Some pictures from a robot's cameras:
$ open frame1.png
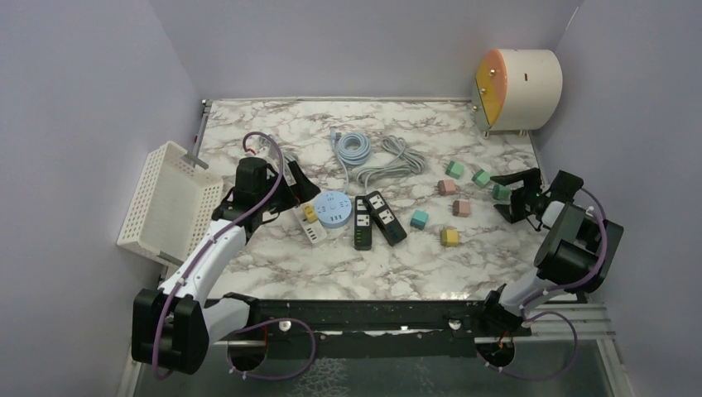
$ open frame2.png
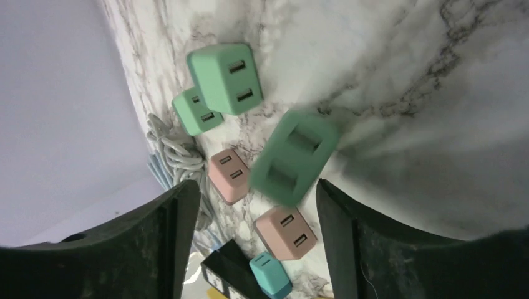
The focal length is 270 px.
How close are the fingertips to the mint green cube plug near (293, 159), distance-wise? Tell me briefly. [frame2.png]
About 0.030 m.
